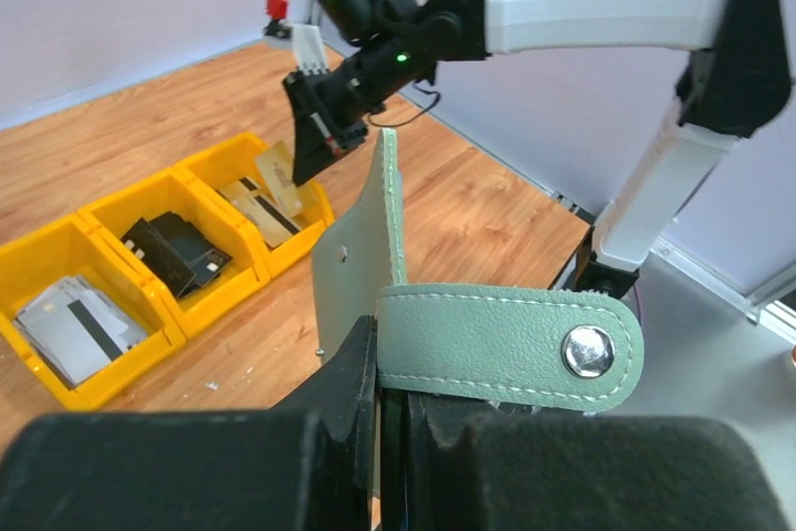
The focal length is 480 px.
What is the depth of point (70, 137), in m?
0.662
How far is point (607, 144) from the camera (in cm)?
83.3
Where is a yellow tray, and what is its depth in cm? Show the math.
Location: (2, 277)
Edges: (17, 240), (133, 379)
Span in pixels = √((133 - 17)² + (379 - 240)²) = 181 px
True span ≈ 18.2 cm
Distance = focal length × true span / span in pixels = 480 × 18.2 / 181 = 48.3 cm
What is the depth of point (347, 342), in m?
0.120
